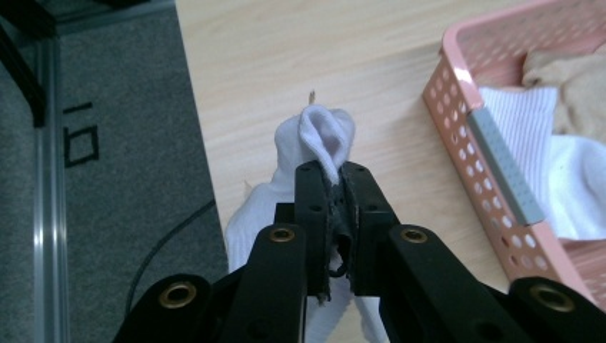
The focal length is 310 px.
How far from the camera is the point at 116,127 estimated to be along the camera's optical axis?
1.005m

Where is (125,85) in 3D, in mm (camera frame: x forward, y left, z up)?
(1047, 605, 295)

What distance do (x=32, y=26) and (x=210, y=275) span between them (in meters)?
1.033

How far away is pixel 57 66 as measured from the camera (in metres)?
1.078

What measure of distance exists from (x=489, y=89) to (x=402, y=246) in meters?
0.267

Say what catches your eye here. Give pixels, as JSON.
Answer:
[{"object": "plain white sock", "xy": [325, 136]}]

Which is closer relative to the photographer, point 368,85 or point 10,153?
point 368,85

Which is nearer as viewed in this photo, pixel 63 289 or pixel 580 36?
pixel 580 36

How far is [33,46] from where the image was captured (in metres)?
1.085

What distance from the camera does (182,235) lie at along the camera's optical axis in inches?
35.58

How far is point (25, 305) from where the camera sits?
812mm

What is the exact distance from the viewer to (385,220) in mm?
80

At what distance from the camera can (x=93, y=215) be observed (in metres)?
0.931

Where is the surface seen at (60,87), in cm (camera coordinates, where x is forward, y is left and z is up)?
(105.6, 83.3, 28.8)

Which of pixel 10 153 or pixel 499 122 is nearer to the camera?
pixel 499 122

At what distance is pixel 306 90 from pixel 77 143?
1009mm

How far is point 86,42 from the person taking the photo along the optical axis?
3.617 feet

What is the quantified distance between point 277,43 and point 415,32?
14.2 centimetres
